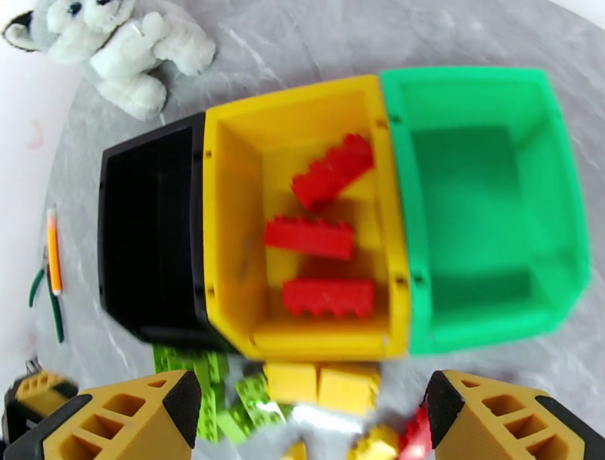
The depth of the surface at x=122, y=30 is 21.0 centimeters.
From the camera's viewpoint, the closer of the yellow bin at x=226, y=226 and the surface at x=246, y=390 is the yellow bin at x=226, y=226.
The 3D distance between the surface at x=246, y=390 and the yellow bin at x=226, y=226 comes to 14.1 centimeters.
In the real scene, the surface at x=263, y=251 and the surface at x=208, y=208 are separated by 7.3 centimeters, point to point.
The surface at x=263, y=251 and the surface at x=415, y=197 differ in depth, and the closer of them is the surface at x=415, y=197.
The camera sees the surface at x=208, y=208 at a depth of 19.6 centimeters.
